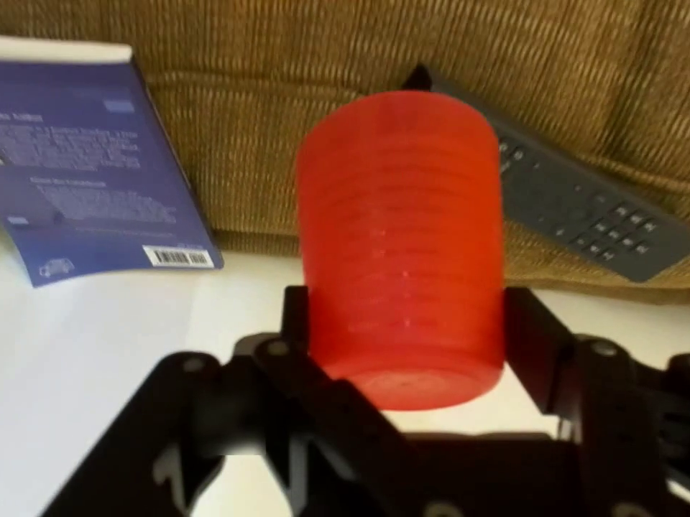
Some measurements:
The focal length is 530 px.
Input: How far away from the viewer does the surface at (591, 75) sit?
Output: 27.2 cm
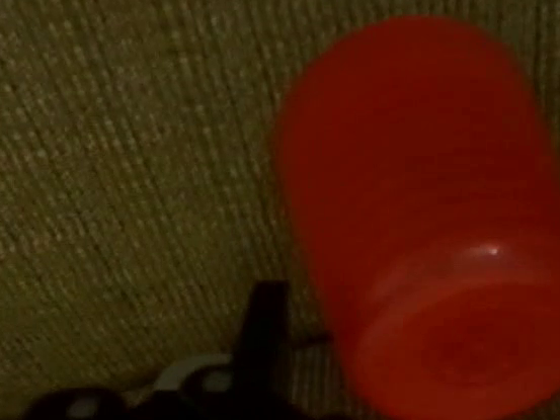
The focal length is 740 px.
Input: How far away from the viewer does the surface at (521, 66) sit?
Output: 20.9 cm
